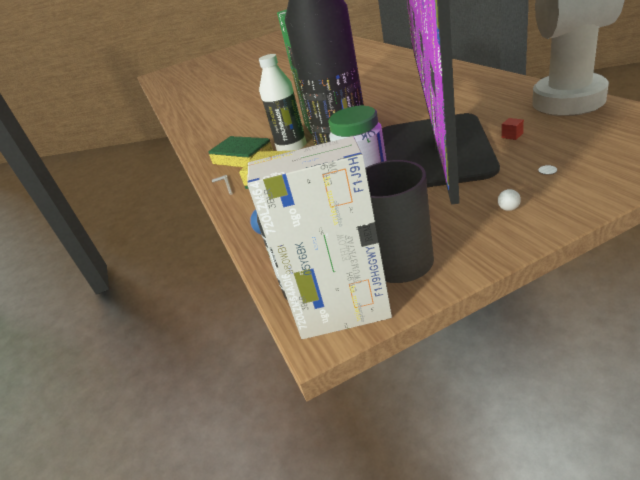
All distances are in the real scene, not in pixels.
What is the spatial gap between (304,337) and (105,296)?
204.3 cm

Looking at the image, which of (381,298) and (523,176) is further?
(523,176)

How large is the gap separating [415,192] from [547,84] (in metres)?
0.469

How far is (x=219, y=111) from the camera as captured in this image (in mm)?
1143

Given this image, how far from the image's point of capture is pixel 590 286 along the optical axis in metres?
1.635

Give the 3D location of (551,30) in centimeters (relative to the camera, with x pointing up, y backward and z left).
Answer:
(30.8, -68.1, -34.0)

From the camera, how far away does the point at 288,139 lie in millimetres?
838

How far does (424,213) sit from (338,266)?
11.4 cm

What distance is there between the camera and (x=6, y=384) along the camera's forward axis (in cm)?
188.0

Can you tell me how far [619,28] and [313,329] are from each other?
349.4 cm

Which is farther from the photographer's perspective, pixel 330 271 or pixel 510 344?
pixel 510 344

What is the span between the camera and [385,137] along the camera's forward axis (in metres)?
0.791

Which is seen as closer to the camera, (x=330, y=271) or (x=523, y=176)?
(x=330, y=271)

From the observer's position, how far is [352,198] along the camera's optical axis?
38.4 centimetres

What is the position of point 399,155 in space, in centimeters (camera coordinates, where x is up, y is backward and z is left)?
(13.2, -72.6, -12.5)

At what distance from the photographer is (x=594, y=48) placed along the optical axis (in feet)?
2.282

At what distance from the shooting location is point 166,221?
106.90 inches
